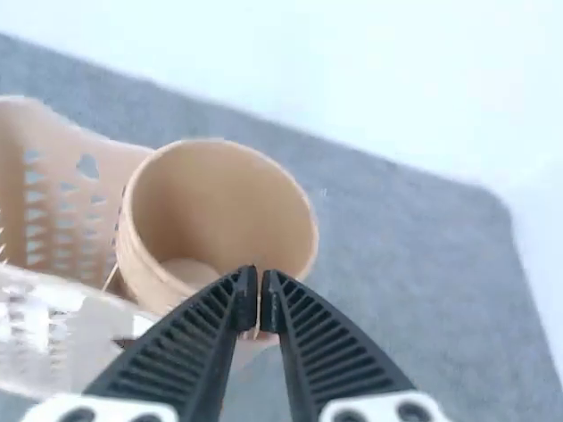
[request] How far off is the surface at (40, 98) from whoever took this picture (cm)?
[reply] 37.1 cm
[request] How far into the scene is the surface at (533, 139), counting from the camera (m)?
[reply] 0.503 m
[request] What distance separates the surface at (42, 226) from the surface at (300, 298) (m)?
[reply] 0.178 m
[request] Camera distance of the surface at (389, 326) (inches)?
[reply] 15.4 in
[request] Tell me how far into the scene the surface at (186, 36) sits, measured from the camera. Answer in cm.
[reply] 38.4 cm
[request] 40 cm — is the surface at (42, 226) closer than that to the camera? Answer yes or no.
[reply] Yes
